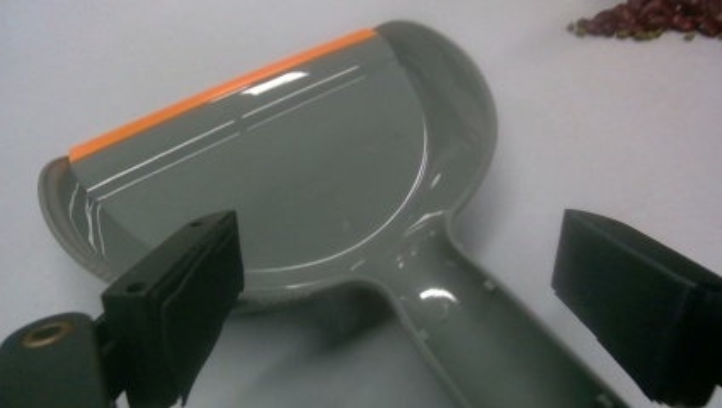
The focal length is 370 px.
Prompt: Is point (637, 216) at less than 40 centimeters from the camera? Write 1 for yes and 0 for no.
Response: 1

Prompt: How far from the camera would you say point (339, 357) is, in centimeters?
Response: 12 centimeters, roughly.

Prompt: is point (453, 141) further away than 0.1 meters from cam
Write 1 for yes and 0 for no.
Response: 1

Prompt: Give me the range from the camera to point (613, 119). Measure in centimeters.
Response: Estimated at 18 centimeters.

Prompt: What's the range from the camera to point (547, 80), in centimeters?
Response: Roughly 20 centimeters from the viewpoint.

